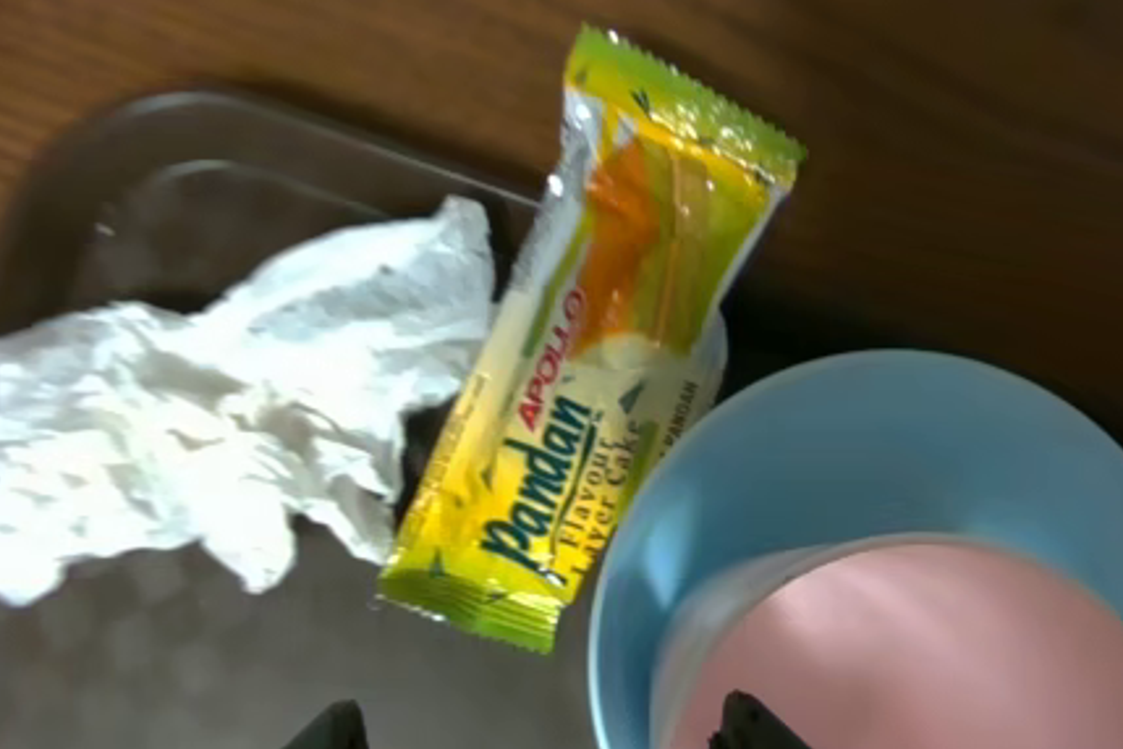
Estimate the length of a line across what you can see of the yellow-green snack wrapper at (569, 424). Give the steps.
Real size: about 13.1 cm
Edge pixels: (494, 634), (694, 82)
Size in the image = sqrt((694 - 494)^2 + (634 - 82)^2) = 587 px
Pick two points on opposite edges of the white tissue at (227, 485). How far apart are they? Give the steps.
Real size: about 6.5 cm
Edge pixels: (179, 315), (257, 590)
Size in the image = sqrt((257 - 179)^2 + (590 - 315)^2) = 286 px
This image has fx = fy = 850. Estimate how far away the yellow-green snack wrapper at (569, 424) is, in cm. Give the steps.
Depth = focal length * real size / size in the image = 850 * 13.1 / 587 = 19.0 cm
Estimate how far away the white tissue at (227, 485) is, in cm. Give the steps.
Depth = focal length * real size / size in the image = 850 * 6.5 / 286 = 19.3 cm
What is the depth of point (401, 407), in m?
0.189
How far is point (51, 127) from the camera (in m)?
0.219
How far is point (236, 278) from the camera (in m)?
0.214
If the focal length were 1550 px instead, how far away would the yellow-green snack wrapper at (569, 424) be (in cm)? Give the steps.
Depth = focal length * real size / size in the image = 1550 * 13.1 / 587 = 34.6 cm
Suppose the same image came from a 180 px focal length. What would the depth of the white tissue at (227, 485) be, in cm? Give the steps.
Depth = focal length * real size / size in the image = 180 * 6.5 / 286 = 4.1 cm
